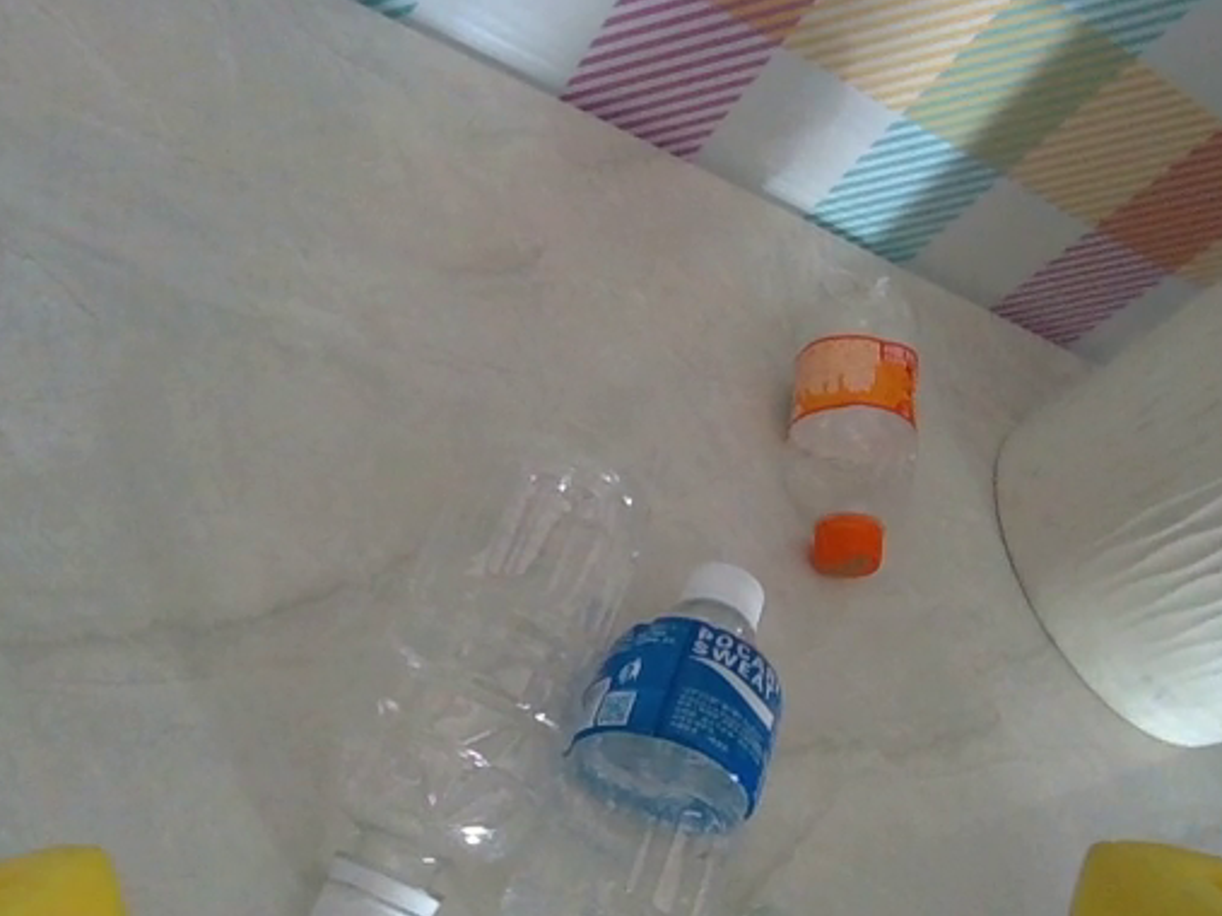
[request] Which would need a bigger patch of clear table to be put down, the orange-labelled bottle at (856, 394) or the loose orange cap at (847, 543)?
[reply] the orange-labelled bottle
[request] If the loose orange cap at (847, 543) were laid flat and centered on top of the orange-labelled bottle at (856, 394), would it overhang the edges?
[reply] no
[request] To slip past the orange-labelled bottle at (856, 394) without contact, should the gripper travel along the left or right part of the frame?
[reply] left
